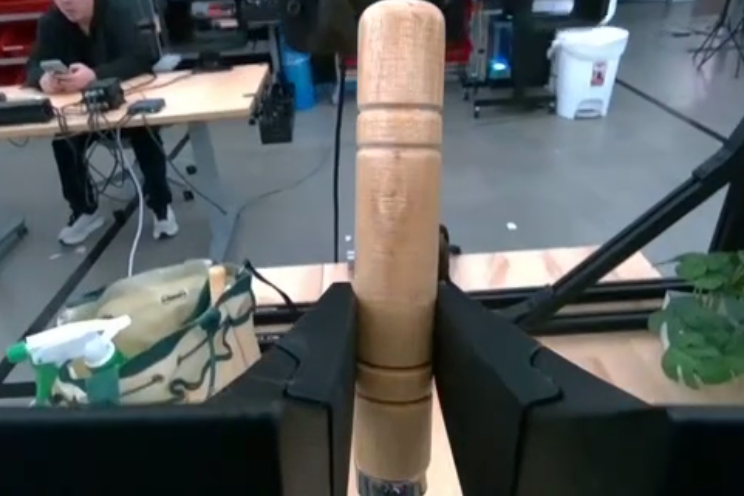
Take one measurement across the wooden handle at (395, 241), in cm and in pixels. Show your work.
True size ≈ 1.5 cm
Endpoints: (355, 240), (436, 242)
Size in the image = √((436 - 355)² + (242 - 240)²) = 81 px
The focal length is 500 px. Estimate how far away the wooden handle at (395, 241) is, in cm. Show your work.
Depth = focal length · true size / size in the image = 500 · 1.5 / 81 = 9.3 cm
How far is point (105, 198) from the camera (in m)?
2.82
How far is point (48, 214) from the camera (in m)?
2.94
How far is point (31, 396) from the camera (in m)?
1.71
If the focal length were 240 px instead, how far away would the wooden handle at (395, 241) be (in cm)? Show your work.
Depth = focal length · true size / size in the image = 240 · 1.5 / 81 = 4.4 cm
